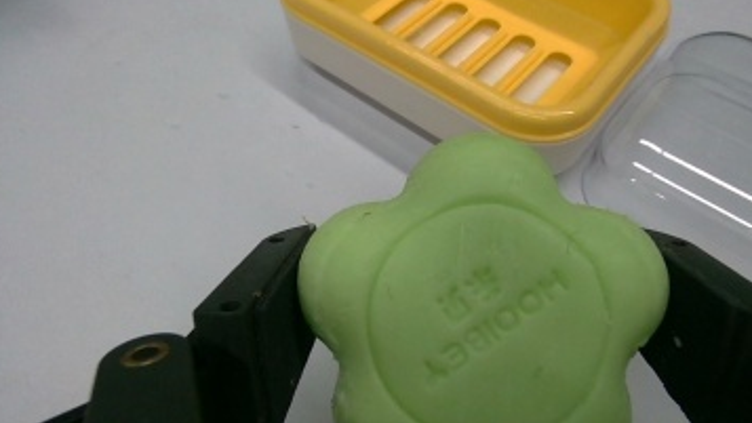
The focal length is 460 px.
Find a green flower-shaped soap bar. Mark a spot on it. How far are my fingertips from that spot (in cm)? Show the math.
Where the fingertips would meet: at (467, 266), depth ≈ 11.2 cm
Green flower-shaped soap bar: at (483, 287), depth ≈ 6.5 cm
Ahead = object depth - fingertip depth = 6.5 - 11.2 = -4.7 cm
Right of the fingertips ≈ -0.1 cm
Down from the fingertips ≈ 0.0 cm
Straight-line distance = √(ahead² + right² + down²) = √((-4.7)² + (-0.1)² + 0.0²) = 4.7 cm
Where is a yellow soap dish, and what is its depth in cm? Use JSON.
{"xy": [510, 62], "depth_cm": 18.9}
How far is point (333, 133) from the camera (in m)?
0.178
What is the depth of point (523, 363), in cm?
6.6
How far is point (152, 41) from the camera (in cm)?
20.4
